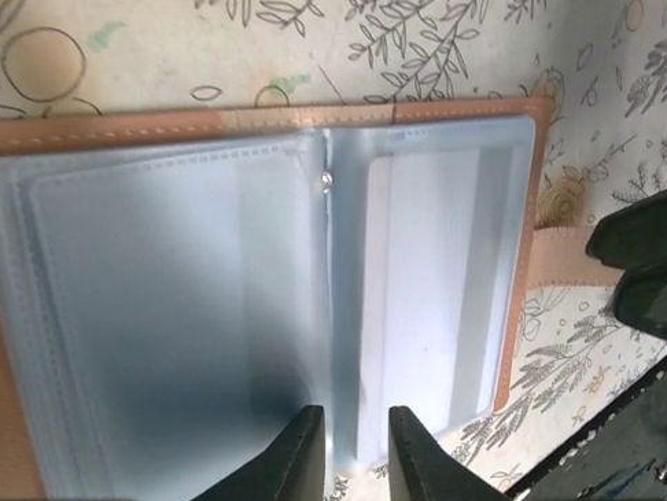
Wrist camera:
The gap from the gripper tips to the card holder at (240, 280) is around 4.4 centimeters.
